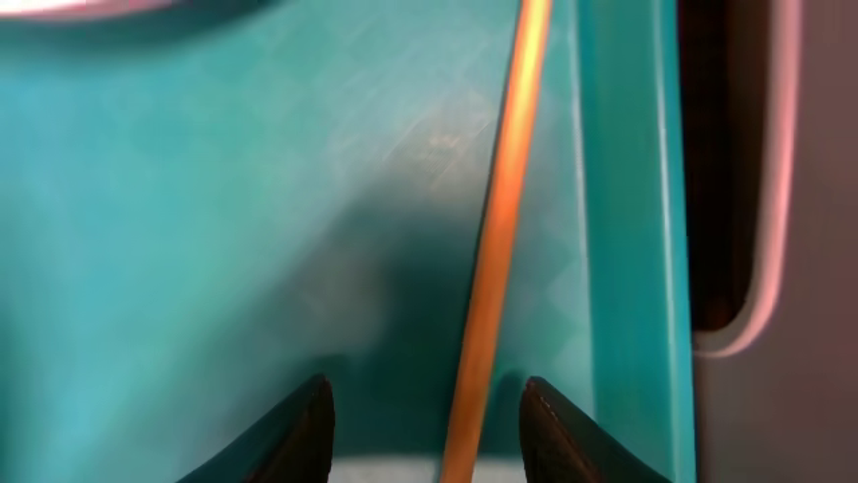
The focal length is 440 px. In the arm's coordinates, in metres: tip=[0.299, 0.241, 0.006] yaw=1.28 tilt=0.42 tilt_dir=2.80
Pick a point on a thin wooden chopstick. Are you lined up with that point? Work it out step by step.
Thin wooden chopstick: pixel (531, 34)
Spot straight below the gripper: (423, 383)
Offset right in the image ≈ 0.024 m
Offset up in the image ≈ 0.084 m
Image right, in the arm's axes = (cos(yaw), sin(yaw)) = (cos(1.28), sin(1.28)) = (0.287, 0.958)
Image up, in the arm's axes = (-sin(yaw), cos(yaw)) = (-0.958, 0.287)
Move = offset right · image right + offset up · image up = 0.024 · (0.287, 0.958) + 0.084 · (-0.958, 0.287) = (-0.074, 0.047) m
Target = tip + move = (0.299, 0.241) + (-0.074, 0.047) = (0.225, 0.288) m
Length of the move = √((-0.074)² + 0.047²) = 0.088 m
Lined up (within 0.02 m)? 0.088 ≥ 0.02, so no
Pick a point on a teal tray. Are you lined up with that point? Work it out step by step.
Teal tray: pixel (246, 146)
Spot straight below the gripper: (423, 383)
Offset right in the image ≈ -0.044 m
Offset up in the image ≈ 0.057 m
Image right, in the arm's axes = (cos(yaw), sin(yaw)) = (cos(1.28), sin(1.28)) = (0.287, 0.958)
Image up, in the arm's axes = (-sin(yaw), cos(yaw)) = (-0.958, 0.287)
Move = offset right · image right + offset up · image up = -0.044 · (0.287, 0.958) + 0.057 · (-0.958, 0.287) = (-0.067, -0.026) m
Target = tip + move = (0.299, 0.241) + (-0.067, -0.026) = (0.232, 0.215) m
Length of the move = √((-0.067)² + (-0.026)²) = 0.072 m
Lined up (within 0.02 m)? 0.072 ≥ 0.02, so no
